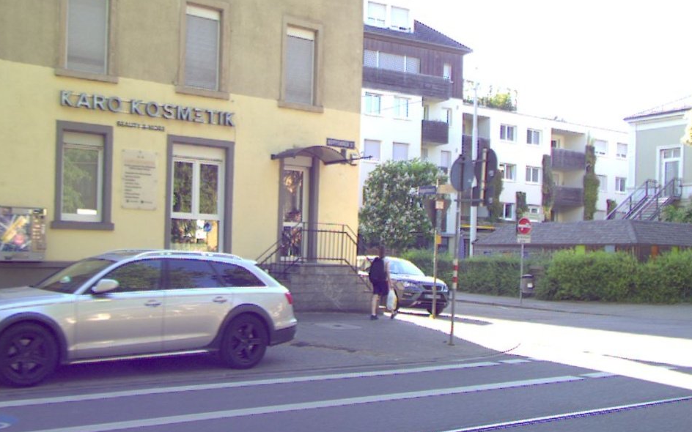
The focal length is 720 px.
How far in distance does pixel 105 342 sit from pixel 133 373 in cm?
49

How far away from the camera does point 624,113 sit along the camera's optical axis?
47.2 metres

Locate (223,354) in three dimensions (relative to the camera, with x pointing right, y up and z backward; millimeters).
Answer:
(-1651, -1776, -9441)

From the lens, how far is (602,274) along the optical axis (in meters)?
27.3

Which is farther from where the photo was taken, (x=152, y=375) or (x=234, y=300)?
(x=234, y=300)

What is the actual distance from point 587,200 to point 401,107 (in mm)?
21793

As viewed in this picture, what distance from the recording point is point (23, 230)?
1326 cm

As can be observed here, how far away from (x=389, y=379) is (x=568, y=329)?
27.1ft

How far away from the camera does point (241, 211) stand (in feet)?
54.7

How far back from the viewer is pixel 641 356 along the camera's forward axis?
11.5 metres

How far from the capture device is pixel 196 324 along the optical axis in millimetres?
9080

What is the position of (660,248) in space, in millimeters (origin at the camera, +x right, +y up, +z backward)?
(11127, -1185, -27677)

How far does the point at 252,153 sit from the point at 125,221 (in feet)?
11.5

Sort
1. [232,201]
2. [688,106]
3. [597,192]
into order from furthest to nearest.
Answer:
[597,192], [688,106], [232,201]

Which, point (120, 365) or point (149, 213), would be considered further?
point (149, 213)

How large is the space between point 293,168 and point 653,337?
10.3 m

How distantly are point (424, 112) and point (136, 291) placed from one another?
42.7m

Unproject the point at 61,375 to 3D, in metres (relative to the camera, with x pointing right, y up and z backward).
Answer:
(-3.28, -1.76, -7.90)

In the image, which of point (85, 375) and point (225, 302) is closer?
point (85, 375)

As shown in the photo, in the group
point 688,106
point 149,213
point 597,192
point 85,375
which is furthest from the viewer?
point 597,192

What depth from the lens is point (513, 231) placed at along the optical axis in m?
27.5

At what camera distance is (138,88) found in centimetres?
1510

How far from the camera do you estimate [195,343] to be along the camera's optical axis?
8968 mm
